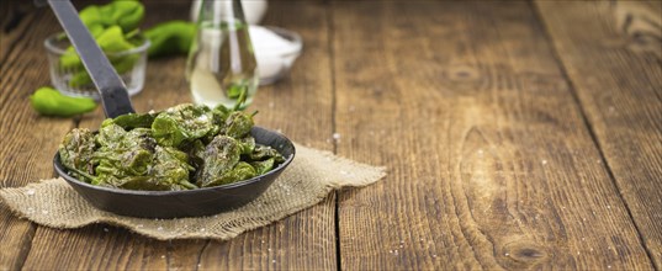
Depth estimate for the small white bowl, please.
Approximately 1.68 m
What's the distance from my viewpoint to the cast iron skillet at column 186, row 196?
Approximately 1.22 m
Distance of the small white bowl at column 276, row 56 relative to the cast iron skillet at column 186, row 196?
Approximately 0.48 m
